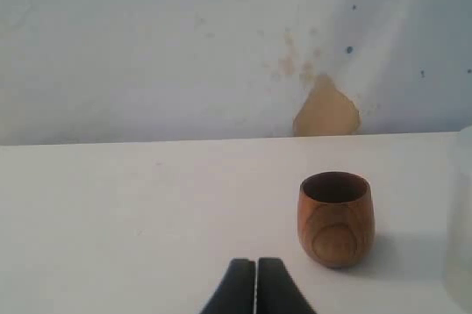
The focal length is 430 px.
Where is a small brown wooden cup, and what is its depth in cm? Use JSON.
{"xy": [336, 215], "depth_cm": 38.7}
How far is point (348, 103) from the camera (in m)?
0.743
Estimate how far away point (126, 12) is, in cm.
72.4
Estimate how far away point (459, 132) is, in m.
0.732
